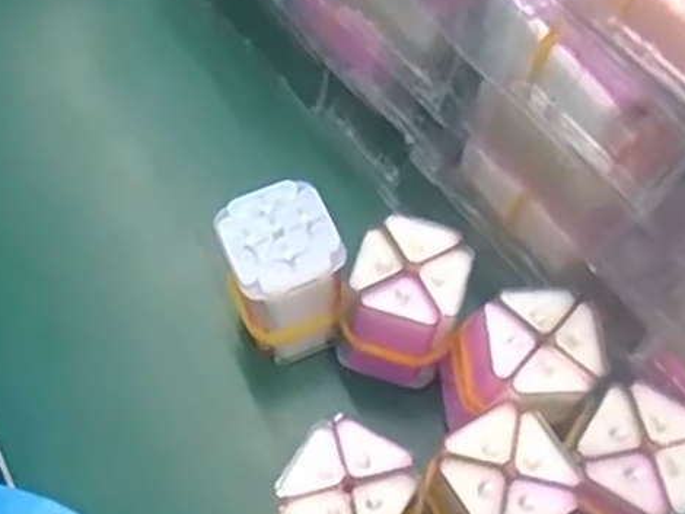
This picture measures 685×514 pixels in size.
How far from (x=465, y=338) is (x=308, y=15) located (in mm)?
145

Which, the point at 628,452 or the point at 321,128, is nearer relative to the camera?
the point at 628,452

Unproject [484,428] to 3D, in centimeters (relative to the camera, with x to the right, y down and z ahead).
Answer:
(3.9, 4.8, 27.3)

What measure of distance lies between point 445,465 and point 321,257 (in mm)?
72

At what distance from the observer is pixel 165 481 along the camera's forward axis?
0.327 metres

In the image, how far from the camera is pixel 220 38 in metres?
0.403

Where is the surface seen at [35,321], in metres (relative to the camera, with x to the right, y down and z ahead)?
(-0.111, 0.023, 0.345)

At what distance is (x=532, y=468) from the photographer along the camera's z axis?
268 mm

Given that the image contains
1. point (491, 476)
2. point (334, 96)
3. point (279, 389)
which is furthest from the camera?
point (334, 96)

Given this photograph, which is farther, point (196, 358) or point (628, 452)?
point (196, 358)

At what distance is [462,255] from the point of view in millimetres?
297

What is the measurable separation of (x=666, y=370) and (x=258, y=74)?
0.193m

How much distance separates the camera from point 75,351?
34.1 centimetres

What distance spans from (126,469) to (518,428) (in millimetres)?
136

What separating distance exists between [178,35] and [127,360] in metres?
0.146

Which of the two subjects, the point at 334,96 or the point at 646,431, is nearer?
the point at 646,431

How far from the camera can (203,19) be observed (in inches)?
16.07

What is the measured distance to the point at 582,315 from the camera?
0.290 m

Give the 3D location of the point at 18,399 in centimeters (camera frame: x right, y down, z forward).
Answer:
(-11.3, 5.0, 33.2)

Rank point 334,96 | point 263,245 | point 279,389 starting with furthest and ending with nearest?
1. point 334,96
2. point 279,389
3. point 263,245

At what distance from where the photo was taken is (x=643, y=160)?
0.976 feet

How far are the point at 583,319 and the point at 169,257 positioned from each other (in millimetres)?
152

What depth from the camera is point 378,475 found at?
26.5cm
